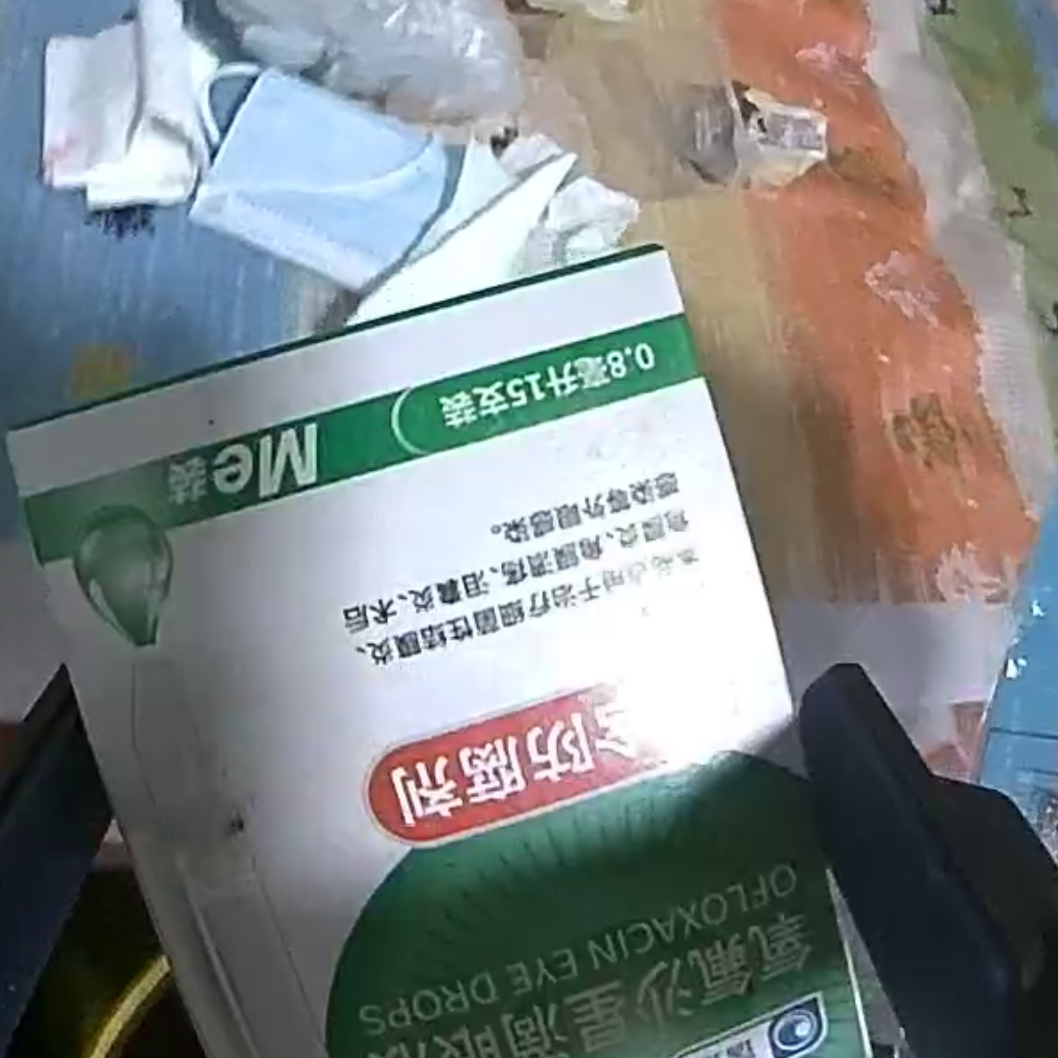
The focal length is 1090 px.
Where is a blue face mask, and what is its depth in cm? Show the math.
Position in the image: (319, 184)
Opposite edges: (223, 137), (428, 227)
Size in pixels = √((428 - 223)² + (227 - 137)²) = 224 px
True size ≈ 7.4 cm
Distance from the camera = focal length × true size / size in pixels = 1090 × 7.4 / 224 = 36.0 cm
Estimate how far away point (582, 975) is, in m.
0.101
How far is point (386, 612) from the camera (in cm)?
10.4
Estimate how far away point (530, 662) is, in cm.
10.5
